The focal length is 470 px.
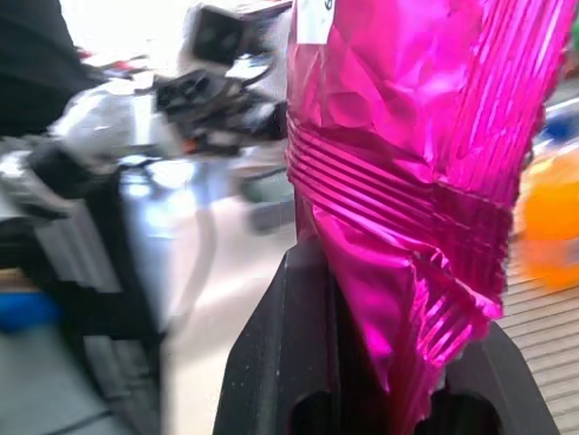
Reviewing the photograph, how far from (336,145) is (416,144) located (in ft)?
0.047

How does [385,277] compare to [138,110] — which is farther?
[138,110]

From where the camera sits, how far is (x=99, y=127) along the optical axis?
390 mm

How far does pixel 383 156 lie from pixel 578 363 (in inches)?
13.76

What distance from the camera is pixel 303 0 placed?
0.085m

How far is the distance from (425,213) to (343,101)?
0.90 inches

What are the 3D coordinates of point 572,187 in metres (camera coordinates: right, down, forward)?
(0.218, -0.023, 0.341)

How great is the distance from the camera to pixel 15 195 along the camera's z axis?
402 millimetres

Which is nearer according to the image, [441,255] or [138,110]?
[441,255]

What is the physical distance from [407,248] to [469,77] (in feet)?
0.077

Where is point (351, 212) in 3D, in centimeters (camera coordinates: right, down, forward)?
(0.9, -0.1, 6.7)

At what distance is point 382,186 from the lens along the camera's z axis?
2.54 inches

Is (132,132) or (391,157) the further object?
(132,132)

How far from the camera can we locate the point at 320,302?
0.066 metres

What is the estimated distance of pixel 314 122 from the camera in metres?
0.077

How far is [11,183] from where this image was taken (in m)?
0.399

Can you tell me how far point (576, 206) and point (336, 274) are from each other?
35.4cm

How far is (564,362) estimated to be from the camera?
33.0 cm

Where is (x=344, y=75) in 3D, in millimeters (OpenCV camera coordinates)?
(9, -22, 72)

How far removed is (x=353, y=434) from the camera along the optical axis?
6.2 cm

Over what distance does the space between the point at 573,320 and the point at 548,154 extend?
13.7cm
